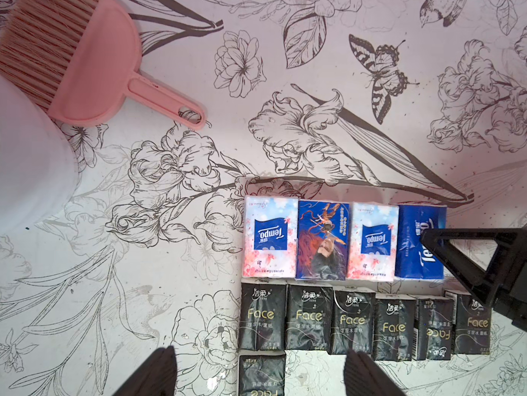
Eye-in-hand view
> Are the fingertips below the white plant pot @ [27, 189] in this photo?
Yes.
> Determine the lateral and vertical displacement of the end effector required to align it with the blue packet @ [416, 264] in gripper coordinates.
In the tool frame, pointing the fingers straight at the blue packet @ [416, 264] calls for a shift of 15.4 centimetres right and 6.6 centimetres down.
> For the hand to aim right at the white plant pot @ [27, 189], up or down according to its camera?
Seen from the hand camera, aiming at the white plant pot @ [27, 189] calls for a shift up.
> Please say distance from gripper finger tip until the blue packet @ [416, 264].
From the fingertips, the distance to the blue packet @ [416, 264] comes to 22.3 centimetres.
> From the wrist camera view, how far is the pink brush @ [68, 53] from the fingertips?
Measured from the fingertips, the pink brush @ [68, 53] is 31.3 centimetres away.
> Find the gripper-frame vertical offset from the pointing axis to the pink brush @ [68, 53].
The TCP, moving up or down in gripper coordinates to center on the pink brush @ [68, 53], needs to go 11.0 centimetres up.
